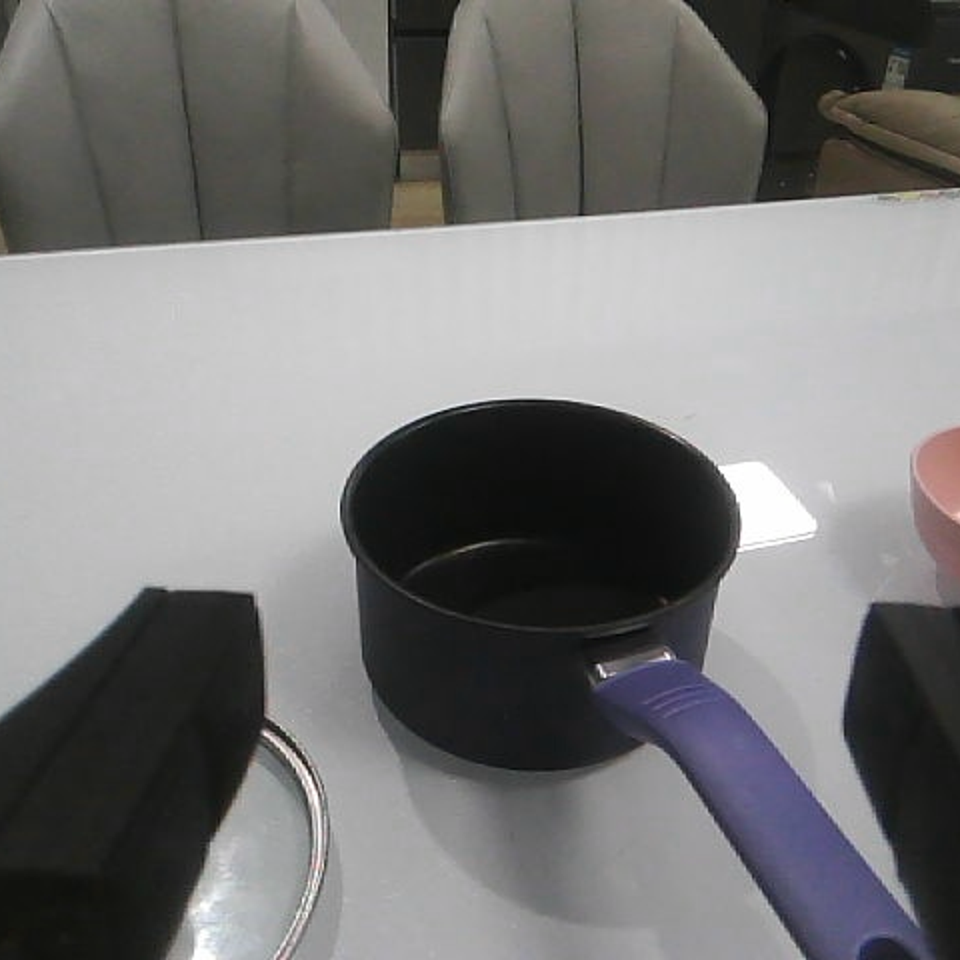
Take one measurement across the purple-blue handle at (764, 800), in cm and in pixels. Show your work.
Actual size: about 2.9 cm
Edge pixels: (724, 834), (796, 774)
Size in the image = sqrt((796 - 724)^2 + (834 - 774)^2) = 94 px
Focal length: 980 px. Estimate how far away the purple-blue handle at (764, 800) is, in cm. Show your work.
Distance from the camera = focal length * actual size / size in the image = 980 * 2.9 / 94 = 30.2 cm
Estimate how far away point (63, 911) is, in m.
0.068
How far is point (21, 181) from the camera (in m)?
1.116
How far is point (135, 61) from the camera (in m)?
1.208
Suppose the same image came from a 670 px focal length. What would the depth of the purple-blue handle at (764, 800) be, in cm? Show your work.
Distance from the camera = focal length * actual size / size in the image = 670 * 2.9 / 94 = 20.7 cm
